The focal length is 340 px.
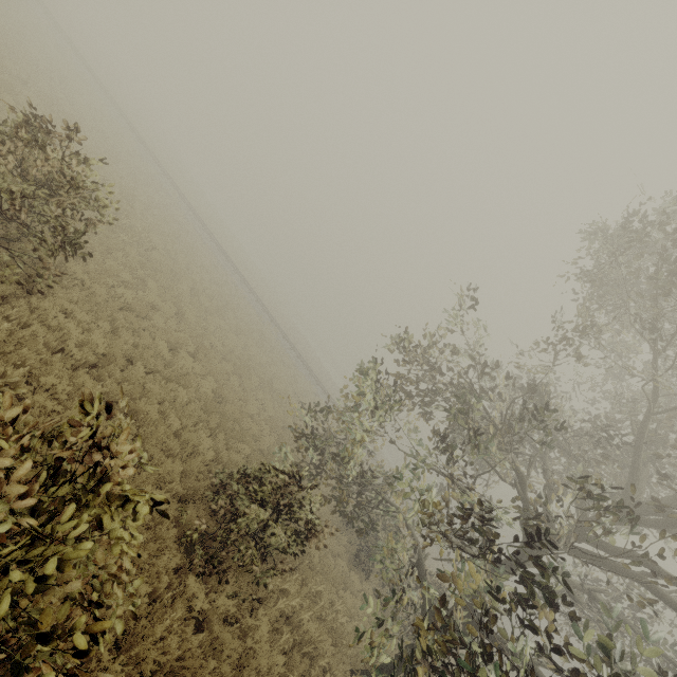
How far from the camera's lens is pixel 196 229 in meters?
28.2

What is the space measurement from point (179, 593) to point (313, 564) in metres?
6.03

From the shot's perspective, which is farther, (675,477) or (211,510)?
(675,477)

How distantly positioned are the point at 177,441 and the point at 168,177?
30541mm

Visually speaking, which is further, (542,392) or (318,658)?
(542,392)

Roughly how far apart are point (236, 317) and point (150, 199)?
8.52m

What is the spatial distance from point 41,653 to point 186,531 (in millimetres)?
5337

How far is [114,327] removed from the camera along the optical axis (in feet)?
31.2

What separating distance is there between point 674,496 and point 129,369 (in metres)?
14.2

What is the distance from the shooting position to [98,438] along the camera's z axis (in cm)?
261

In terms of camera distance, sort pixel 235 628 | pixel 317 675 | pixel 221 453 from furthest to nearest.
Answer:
pixel 221 453 → pixel 317 675 → pixel 235 628

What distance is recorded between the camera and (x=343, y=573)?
12.5 meters

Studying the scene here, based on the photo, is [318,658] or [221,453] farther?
[221,453]

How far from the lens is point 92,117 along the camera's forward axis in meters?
21.0

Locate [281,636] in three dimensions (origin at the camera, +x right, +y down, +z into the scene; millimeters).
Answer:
(-1225, 6443, 7324)

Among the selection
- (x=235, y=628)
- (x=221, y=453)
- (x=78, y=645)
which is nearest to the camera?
(x=78, y=645)

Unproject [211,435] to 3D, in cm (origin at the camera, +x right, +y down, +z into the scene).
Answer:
(-408, 310, 1084)

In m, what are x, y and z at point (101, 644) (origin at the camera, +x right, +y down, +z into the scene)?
(-1.85, 2.38, 2.63)

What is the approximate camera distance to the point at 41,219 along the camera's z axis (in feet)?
23.1

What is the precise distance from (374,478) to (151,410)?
646 cm

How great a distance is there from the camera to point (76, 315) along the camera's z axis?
26.9ft

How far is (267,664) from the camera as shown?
21.7ft
